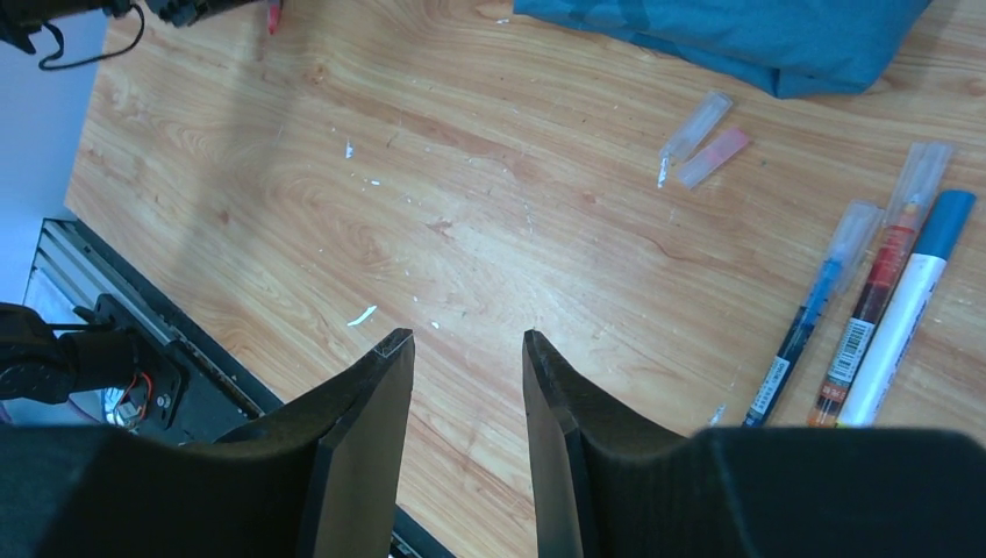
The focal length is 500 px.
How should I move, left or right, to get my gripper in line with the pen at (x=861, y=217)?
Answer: Right for the pen at (x=861, y=217).
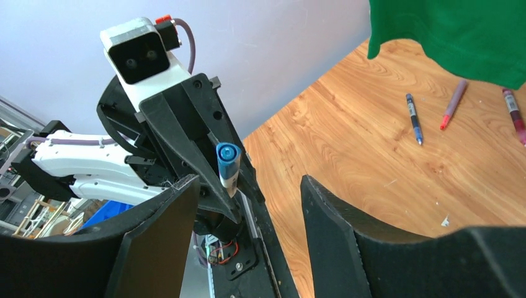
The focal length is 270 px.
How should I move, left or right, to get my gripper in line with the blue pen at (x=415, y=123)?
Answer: Right for the blue pen at (x=415, y=123).
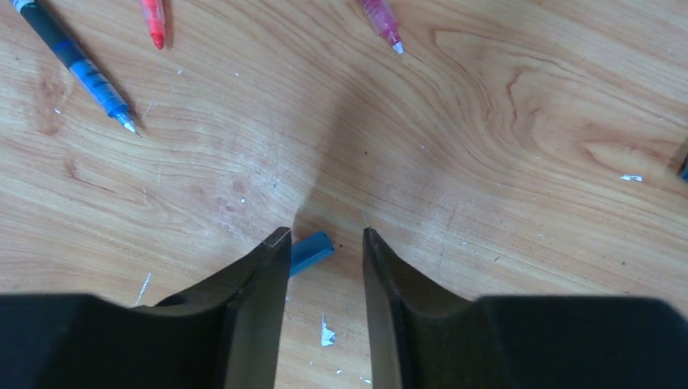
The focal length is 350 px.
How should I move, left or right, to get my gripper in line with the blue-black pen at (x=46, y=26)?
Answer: Left for the blue-black pen at (x=46, y=26).
